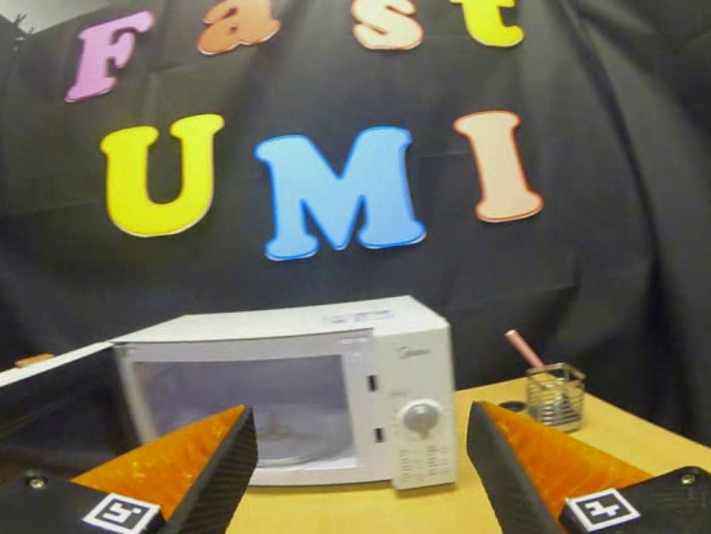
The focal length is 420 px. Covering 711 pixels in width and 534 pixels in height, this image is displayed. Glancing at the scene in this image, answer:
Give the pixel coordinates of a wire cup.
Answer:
(554, 396)

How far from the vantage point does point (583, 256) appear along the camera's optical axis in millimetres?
837

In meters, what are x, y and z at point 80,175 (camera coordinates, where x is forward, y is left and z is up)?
(0.854, 0.677, 0.246)

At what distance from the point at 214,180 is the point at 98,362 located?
1.940 ft

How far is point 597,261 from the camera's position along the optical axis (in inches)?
32.42

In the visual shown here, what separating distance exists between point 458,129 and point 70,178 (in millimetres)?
951

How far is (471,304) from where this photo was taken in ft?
2.797

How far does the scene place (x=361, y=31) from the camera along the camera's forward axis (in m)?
0.910

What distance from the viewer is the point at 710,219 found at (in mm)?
612

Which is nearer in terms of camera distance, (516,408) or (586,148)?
(516,408)

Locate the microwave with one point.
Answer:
(301, 390)

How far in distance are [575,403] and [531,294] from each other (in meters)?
0.361

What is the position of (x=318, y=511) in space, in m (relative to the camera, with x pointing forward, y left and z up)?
(0.396, 0.043, -0.314)

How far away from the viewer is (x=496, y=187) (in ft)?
2.869

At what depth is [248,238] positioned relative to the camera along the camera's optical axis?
0.861 meters

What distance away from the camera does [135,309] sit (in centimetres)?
84.2

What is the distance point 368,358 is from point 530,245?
597mm

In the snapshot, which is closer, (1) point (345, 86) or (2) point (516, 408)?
(2) point (516, 408)
